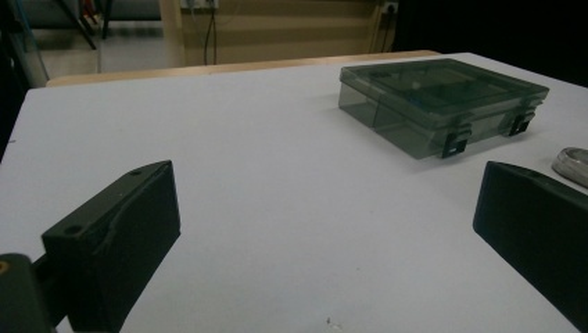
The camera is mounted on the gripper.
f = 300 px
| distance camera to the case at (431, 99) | 297mm |
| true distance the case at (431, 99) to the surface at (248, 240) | 228mm |
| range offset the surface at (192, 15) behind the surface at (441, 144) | 1130mm |
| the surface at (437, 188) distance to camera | 247mm |
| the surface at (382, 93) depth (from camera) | 297mm |
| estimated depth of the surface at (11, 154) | 235mm |
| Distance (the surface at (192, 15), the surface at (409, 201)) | 1505mm |
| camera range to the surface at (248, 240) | 185mm |
